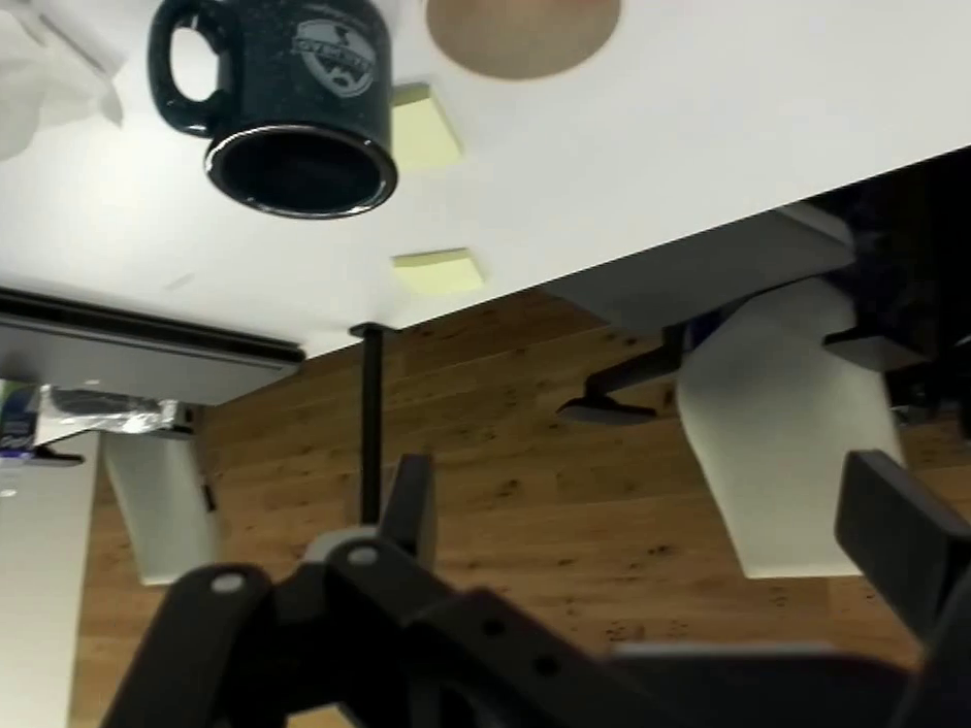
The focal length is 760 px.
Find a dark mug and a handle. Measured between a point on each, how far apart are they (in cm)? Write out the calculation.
Dark mug: at (291, 120), depth ≈ 37.3 cm
Handle: at (190, 114), depth ≈ 38.2 cm
Gap across the image ≈ 5.4 cm
Depth gap = 38.2 − 37.3 = 0.9 cm
Distance = √(gap across the image² + depth gap²) = √(5.4² + 0.9²) = 5.5 cm
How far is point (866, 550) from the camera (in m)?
0.15
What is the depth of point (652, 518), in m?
1.86
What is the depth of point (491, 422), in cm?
223.6
